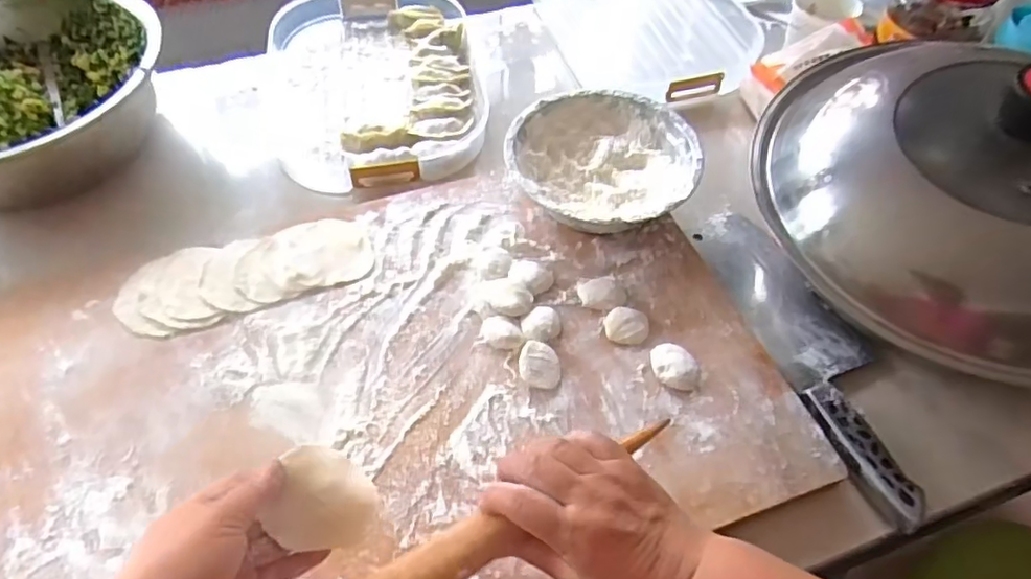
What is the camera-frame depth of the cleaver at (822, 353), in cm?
51.2
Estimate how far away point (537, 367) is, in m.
0.475
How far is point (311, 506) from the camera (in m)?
0.369
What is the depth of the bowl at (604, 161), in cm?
57.1
